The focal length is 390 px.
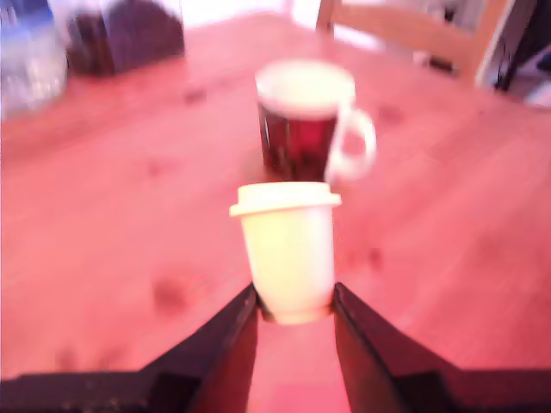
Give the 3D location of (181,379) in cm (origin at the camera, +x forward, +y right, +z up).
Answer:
(6.8, -1.6, -3.0)

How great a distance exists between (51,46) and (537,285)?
494 mm

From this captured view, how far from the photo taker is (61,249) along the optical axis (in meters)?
0.28

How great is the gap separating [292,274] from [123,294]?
179 millimetres

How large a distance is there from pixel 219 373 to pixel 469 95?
19.70 inches

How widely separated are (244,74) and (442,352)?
1.318 ft

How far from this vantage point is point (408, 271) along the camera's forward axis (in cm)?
27.5

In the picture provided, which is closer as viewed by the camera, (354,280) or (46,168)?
(354,280)

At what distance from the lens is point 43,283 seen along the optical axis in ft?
0.84

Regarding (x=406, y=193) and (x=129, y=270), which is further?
(x=406, y=193)

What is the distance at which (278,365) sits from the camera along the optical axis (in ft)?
0.73

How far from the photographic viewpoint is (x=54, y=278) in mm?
261

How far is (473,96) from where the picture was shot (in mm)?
482

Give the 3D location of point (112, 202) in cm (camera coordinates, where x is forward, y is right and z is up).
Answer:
(31.8, -13.1, 0.3)

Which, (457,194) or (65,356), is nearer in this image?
(65,356)

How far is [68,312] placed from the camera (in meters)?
0.24

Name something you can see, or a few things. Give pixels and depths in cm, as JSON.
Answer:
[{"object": "coffee capsule", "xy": [288, 249], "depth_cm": 10.9}, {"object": "coffee cup", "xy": [306, 120], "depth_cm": 28.6}]

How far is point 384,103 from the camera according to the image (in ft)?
1.51
